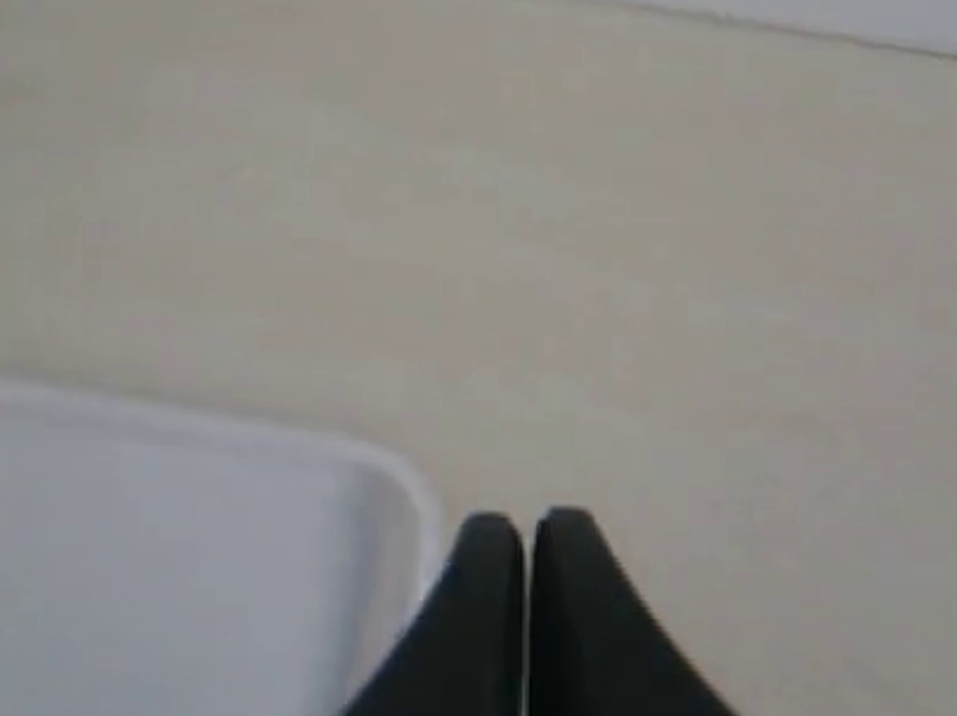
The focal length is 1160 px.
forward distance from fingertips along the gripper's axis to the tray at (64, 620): 18.2 cm
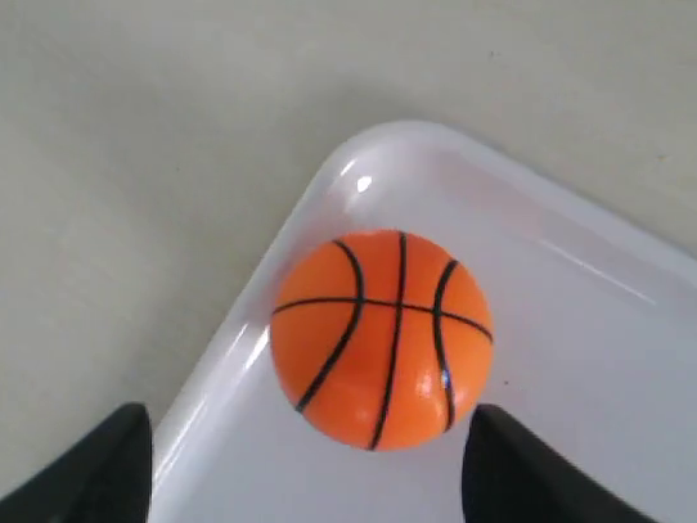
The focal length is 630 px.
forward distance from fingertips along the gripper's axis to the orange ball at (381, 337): 3.1 cm
